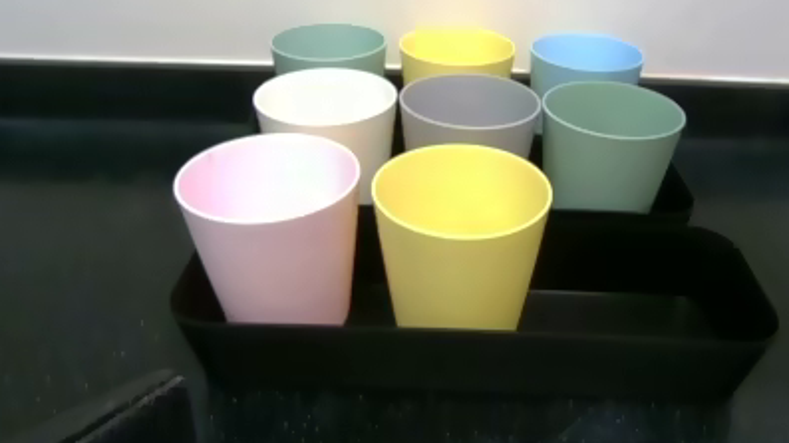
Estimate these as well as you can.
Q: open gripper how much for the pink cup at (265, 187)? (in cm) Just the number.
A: 6.6
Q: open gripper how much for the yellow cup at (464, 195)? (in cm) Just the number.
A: 6.3
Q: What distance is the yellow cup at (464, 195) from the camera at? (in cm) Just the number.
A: 30.2
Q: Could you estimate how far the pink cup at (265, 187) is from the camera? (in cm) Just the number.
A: 30.1
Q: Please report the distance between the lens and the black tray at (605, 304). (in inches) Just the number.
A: 13.6
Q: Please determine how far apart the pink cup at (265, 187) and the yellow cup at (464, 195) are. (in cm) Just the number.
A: 9.3
